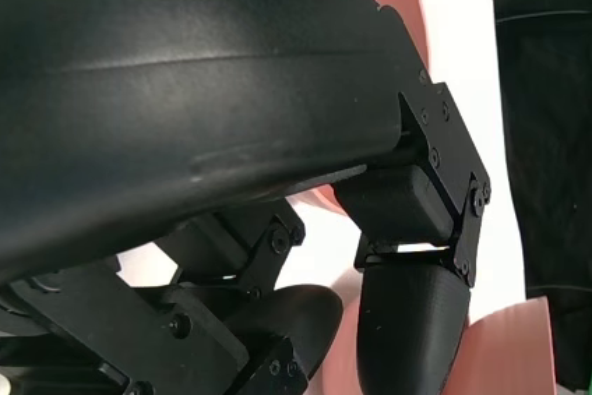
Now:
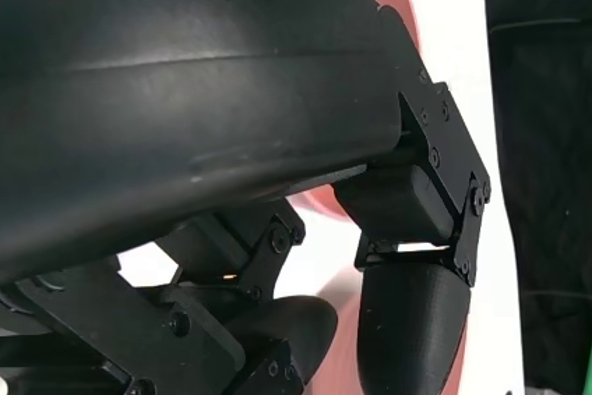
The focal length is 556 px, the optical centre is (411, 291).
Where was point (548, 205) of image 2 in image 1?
[555, 199]
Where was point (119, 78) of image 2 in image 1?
on the gripper
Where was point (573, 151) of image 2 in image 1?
[581, 144]
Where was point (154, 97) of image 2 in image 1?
on the gripper
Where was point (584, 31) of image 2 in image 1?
out of view
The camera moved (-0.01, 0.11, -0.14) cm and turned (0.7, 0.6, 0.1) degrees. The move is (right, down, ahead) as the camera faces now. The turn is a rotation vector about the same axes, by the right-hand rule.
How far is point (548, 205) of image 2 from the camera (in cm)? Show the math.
Same point in image 1: (555, 199)
Lens distortion: small
Without the rotation = (555, 199) rotated by (-0.7, -0.6, -0.1) degrees = (548, 206)
Disparity in y = 206 − 205 = 1 px, too small to triangulate
Depth by eye ≈ 92.7 cm
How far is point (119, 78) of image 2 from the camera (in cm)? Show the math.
Same point in image 1: it moves with the camera, so can't triangulate
Depth by eye ≈ 5.7 cm
